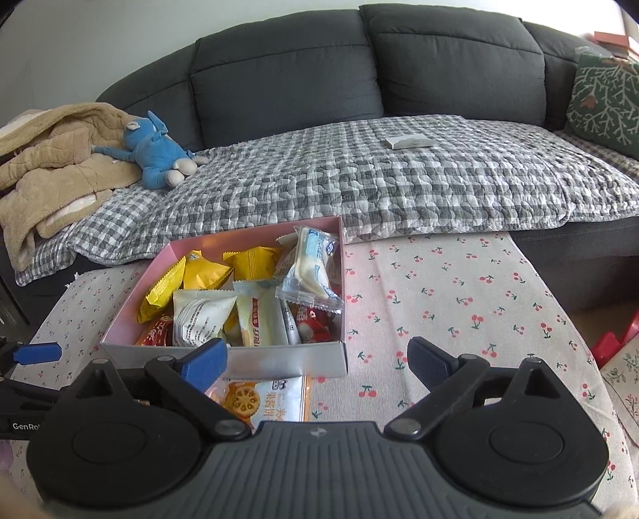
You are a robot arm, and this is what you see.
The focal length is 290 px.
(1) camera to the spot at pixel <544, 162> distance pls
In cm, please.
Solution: 36.1 centimeters.
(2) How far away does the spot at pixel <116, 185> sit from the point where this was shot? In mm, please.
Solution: 666 millimeters.
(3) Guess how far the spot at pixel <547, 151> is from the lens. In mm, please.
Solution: 412 millimeters.
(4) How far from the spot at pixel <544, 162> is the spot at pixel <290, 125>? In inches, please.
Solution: 25.3 inches.
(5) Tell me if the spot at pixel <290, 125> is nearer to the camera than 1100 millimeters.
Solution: Yes.
